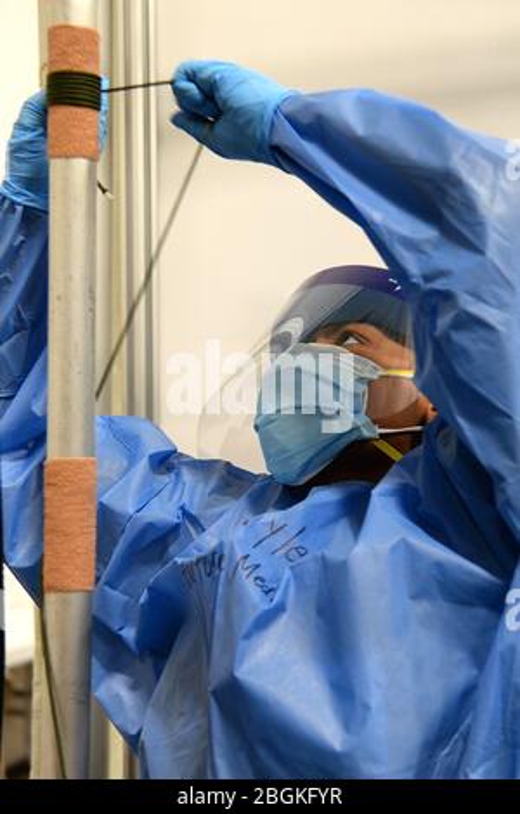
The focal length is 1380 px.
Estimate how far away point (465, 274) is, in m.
1.017
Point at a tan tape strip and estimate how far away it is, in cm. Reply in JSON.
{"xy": [73, 120], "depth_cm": 105.8}
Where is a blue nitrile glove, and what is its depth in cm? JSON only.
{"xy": [227, 108], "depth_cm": 110.5}
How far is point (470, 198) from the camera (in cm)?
101.8
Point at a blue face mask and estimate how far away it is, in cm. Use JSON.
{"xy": [312, 409], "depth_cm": 118.3}
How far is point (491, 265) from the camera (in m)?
1.012
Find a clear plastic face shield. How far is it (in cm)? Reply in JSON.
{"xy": [321, 373], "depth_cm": 118.7}
